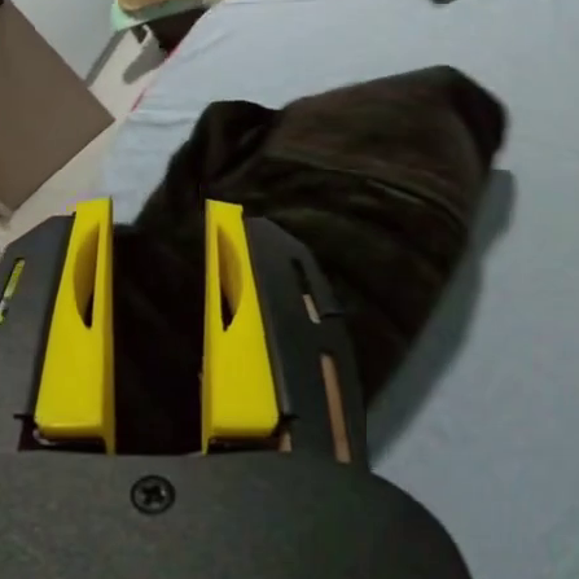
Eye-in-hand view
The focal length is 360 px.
the spot at x=64, y=394 or the spot at x=457, y=431 nearer camera: spot at x=64, y=394
the spot at x=40, y=346 depth estimate (inches): 2.5
camera-to-spot at x=122, y=145 distance (inches): 17.5
more remote of the spot at x=51, y=101 and the spot at x=53, y=197: spot at x=53, y=197
depth to the spot at x=77, y=122 (inches): 63.5
